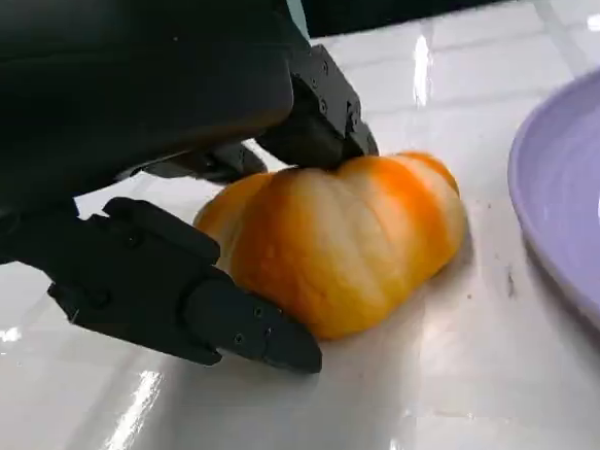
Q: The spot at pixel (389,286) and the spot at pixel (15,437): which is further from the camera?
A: The spot at pixel (15,437)
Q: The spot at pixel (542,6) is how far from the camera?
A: Roughly 31 centimeters
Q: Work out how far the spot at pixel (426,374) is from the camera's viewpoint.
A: Roughly 12 centimeters
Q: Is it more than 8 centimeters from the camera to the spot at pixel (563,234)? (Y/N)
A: Y
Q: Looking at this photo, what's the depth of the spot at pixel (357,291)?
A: Roughly 12 centimeters
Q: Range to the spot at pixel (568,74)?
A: Roughly 23 centimeters
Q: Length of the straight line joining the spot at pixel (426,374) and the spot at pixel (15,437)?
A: Roughly 15 centimeters
